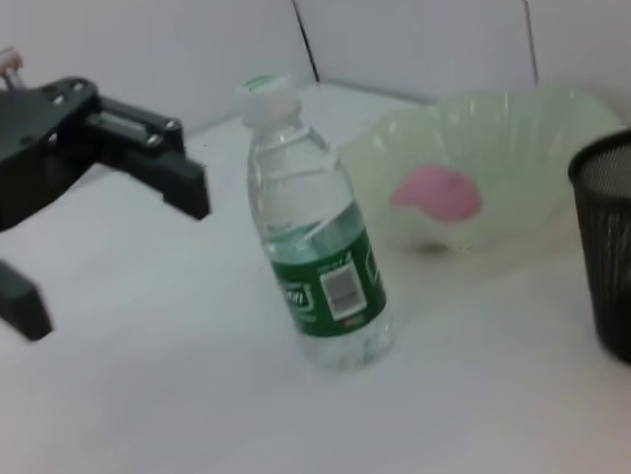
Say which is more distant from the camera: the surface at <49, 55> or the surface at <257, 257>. the surface at <49, 55>
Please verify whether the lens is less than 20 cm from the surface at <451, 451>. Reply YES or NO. NO
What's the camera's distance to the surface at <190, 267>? approximately 65.3 cm
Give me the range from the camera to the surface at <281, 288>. approximately 46.1 cm
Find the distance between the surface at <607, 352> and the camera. approximately 41.7 cm
